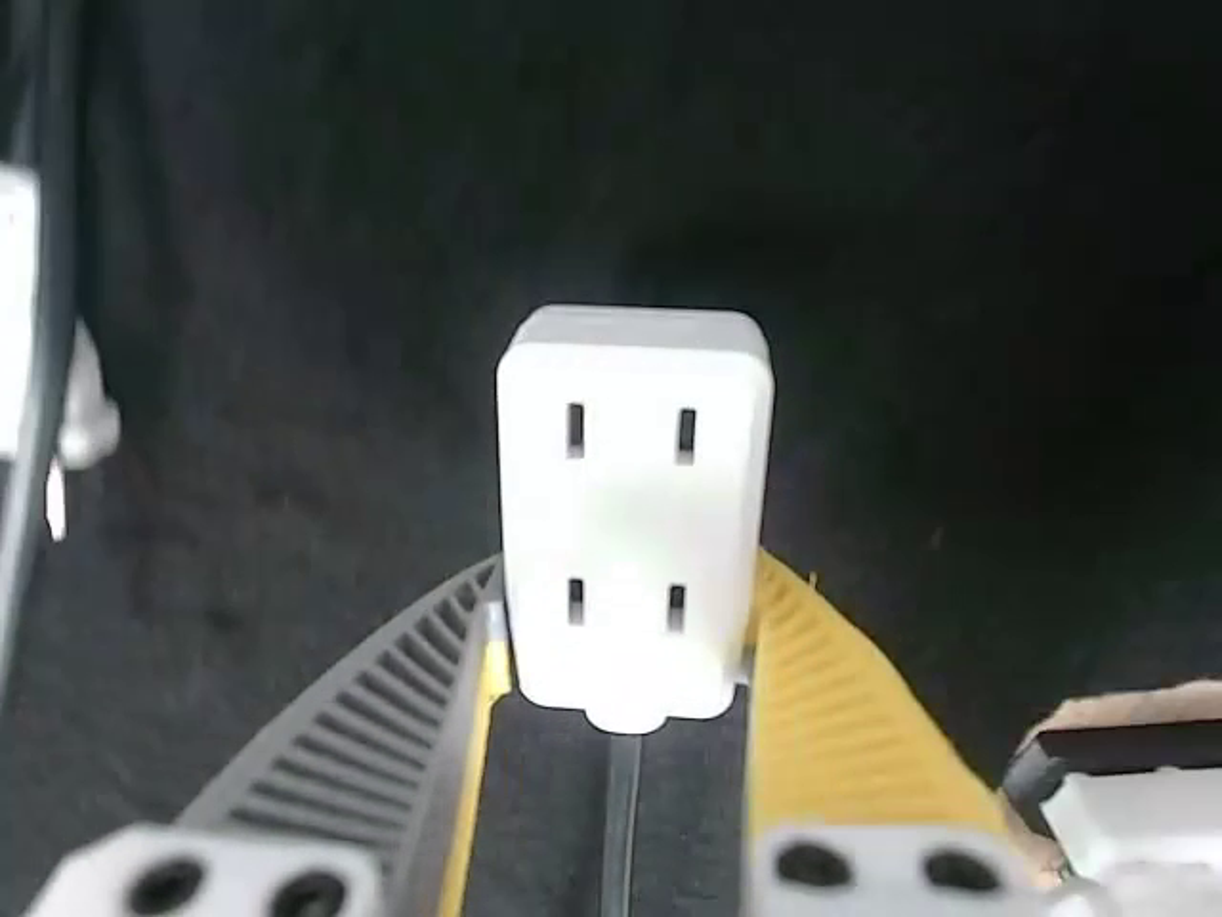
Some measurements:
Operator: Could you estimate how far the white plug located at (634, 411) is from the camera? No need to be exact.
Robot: Around 10 cm
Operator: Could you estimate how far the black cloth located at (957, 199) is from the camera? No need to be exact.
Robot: Around 12 cm
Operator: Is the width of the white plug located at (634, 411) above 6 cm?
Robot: No
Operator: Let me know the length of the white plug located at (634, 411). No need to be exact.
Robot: Around 6 cm
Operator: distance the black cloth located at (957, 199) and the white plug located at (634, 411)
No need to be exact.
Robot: Around 6 cm
